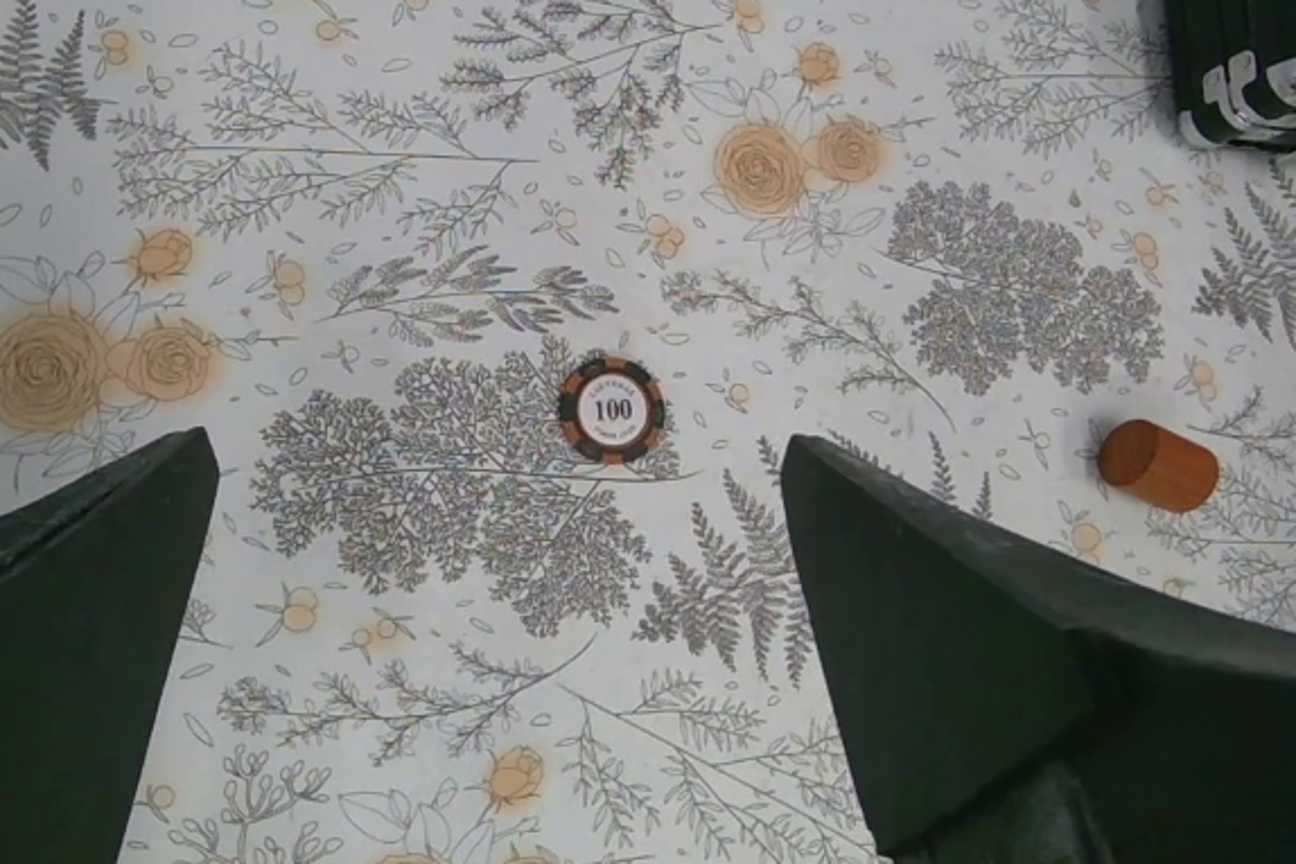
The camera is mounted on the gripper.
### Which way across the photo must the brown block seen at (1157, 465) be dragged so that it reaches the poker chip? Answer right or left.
left

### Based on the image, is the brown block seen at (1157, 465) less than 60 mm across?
yep

